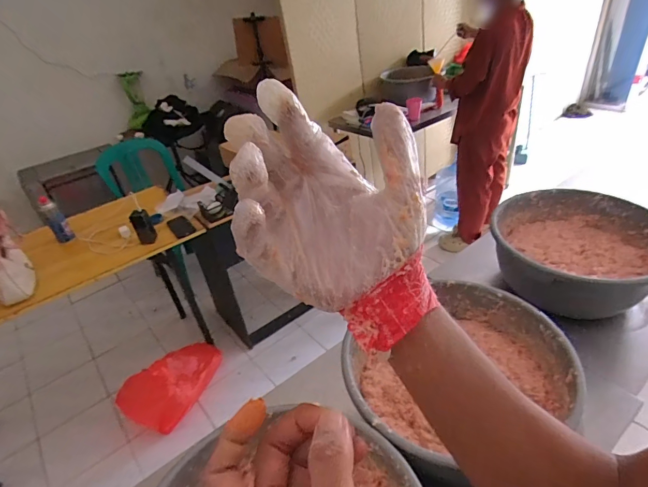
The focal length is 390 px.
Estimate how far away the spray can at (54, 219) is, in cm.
154.3
